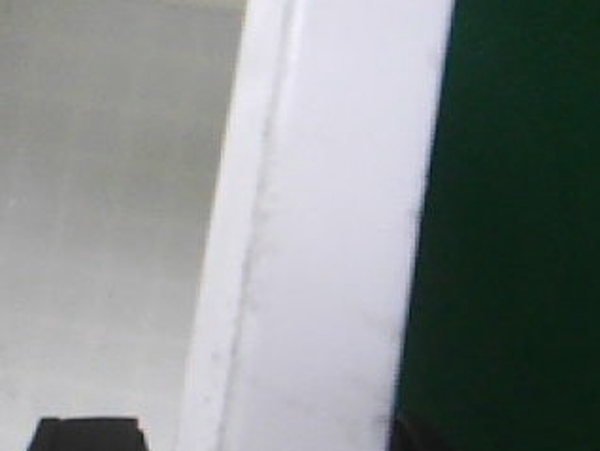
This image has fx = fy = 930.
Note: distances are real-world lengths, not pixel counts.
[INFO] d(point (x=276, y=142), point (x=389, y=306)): 0.8 inches
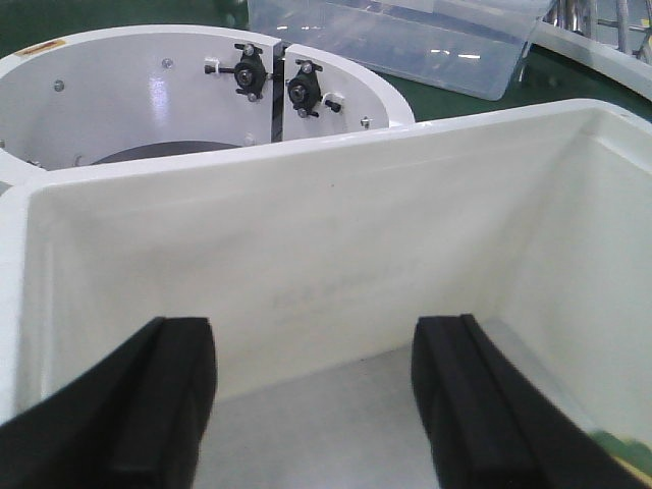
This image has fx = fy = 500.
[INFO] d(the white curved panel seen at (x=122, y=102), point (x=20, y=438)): 37.7 inches
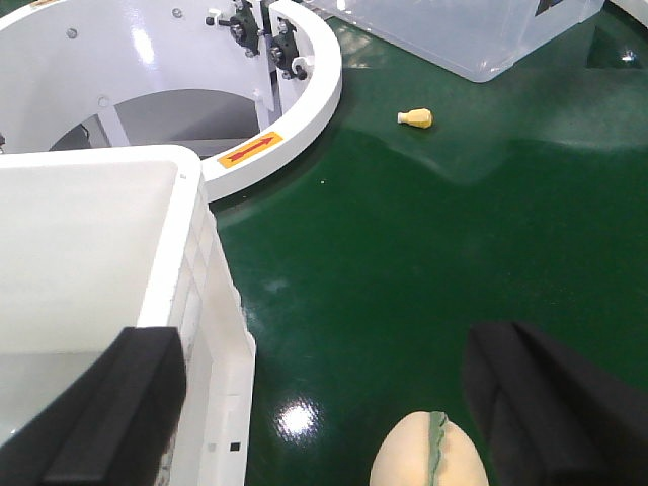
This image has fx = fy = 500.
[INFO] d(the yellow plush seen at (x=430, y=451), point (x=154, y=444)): 11.1 inches
